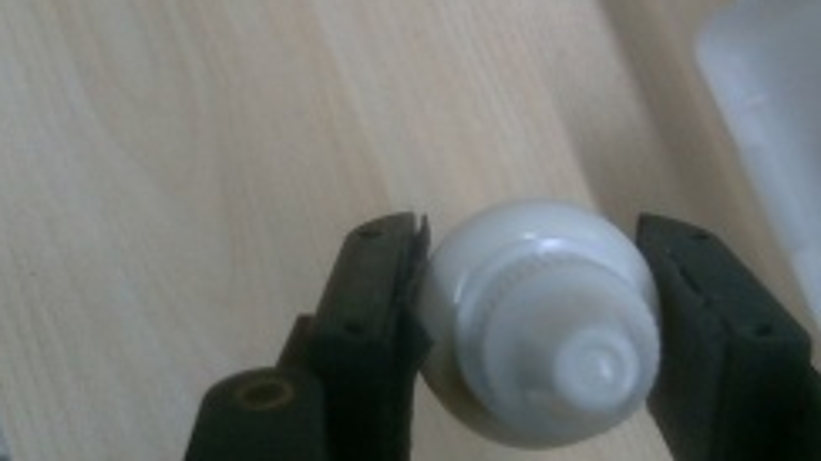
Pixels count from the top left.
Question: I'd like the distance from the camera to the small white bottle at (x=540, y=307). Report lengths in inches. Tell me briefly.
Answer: The small white bottle at (x=540, y=307) is at a depth of 3.1 in.

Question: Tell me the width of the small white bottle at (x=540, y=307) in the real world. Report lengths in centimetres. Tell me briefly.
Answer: The small white bottle at (x=540, y=307) is approximately 2.7 cm in width.

